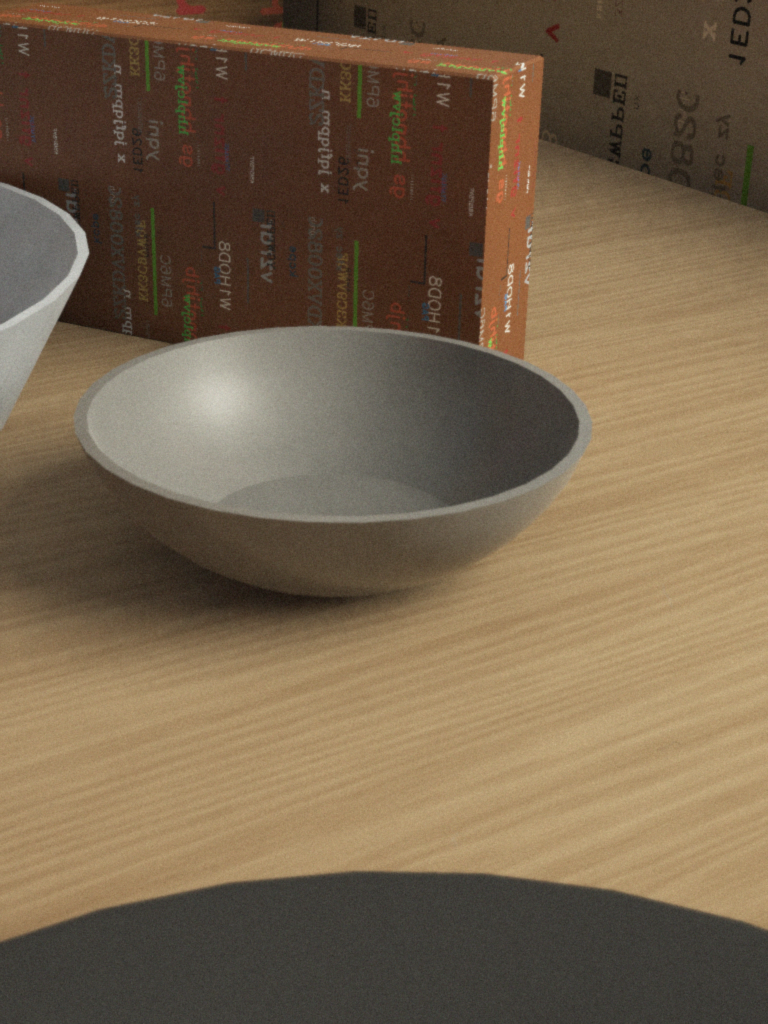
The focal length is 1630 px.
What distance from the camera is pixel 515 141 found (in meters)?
0.465

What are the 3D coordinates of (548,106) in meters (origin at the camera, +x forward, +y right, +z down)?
(0.791, 0.080, -0.197)

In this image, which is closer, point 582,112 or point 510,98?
point 510,98

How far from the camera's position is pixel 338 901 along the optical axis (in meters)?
0.241

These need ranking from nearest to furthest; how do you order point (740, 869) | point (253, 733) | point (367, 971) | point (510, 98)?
1. point (367, 971)
2. point (740, 869)
3. point (253, 733)
4. point (510, 98)

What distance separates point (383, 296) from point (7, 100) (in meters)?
0.138

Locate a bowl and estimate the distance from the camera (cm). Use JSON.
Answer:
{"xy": [332, 453], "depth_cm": 42.6}

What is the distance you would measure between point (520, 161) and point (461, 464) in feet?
0.355

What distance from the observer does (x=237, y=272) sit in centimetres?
49.9

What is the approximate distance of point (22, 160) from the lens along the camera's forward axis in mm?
517

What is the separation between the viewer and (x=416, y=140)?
456mm

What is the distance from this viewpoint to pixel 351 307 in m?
0.486

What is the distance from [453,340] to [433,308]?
4.9cm

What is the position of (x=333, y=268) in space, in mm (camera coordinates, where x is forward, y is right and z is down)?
(484, -15, -72)

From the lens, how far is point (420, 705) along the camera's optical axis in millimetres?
330

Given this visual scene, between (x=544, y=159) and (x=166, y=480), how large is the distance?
0.417 metres

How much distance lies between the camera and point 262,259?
493 millimetres

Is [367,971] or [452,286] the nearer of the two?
[367,971]
